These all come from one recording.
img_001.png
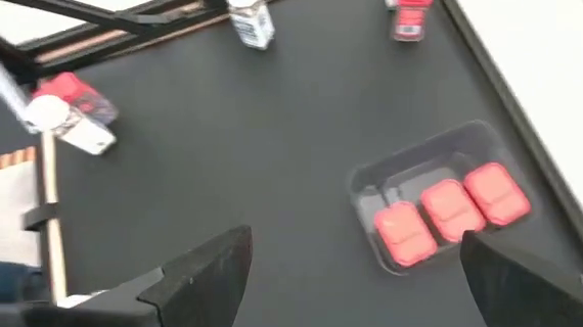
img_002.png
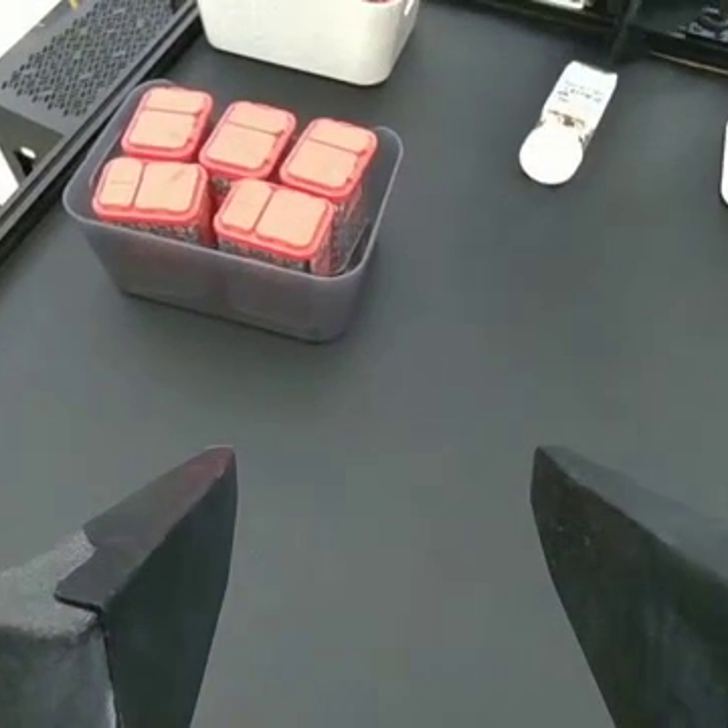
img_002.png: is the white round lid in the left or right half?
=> right
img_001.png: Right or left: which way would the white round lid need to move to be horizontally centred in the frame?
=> right
